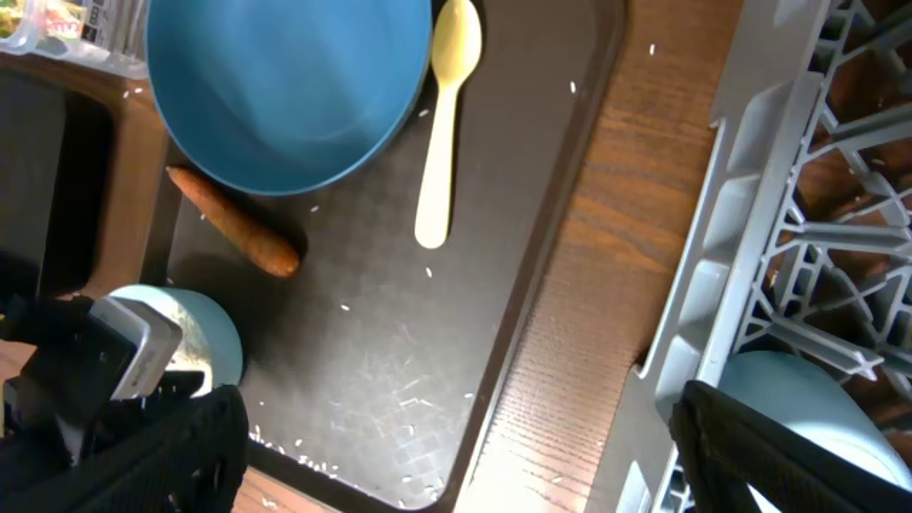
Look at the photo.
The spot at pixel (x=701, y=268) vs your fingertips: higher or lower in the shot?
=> Higher.
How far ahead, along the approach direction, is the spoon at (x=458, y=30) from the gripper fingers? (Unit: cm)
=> 25.6 cm.
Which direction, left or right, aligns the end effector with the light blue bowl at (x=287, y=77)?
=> Left.
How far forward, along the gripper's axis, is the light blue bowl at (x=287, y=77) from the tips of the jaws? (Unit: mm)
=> 287 mm.
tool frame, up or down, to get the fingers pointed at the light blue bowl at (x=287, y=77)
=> Up.
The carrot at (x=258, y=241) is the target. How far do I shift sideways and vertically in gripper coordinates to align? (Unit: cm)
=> Left: 13.7 cm; down: 5.6 cm.
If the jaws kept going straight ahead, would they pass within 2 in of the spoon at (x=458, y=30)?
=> No.
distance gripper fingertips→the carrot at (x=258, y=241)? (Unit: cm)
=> 27.1 cm.
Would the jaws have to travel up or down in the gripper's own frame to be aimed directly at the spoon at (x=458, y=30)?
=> Up.
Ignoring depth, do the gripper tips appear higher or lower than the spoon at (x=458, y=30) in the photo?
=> Lower.
